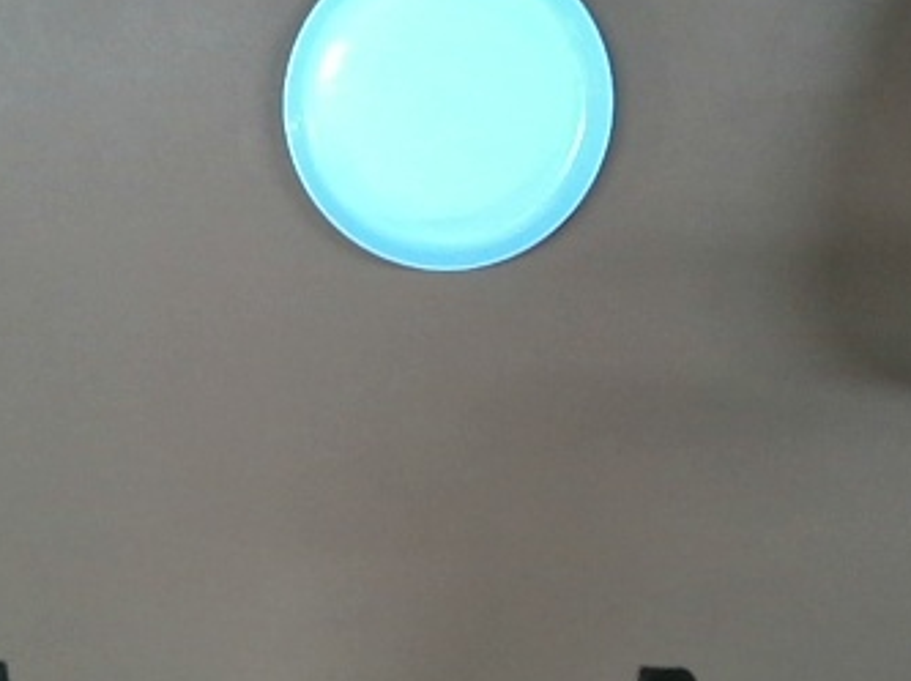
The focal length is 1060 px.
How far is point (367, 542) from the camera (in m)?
0.67
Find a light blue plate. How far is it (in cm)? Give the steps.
Location: (450, 69)
Opposite edges: (285, 102), (611, 102)
Span in pixels = 611 - 285 = 326 px
True span ≈ 18.5 cm
Depth = focal length · true span / span in pixels = 1060 · 18.5 / 326 = 60.2 cm
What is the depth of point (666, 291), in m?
0.64
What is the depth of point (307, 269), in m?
0.64
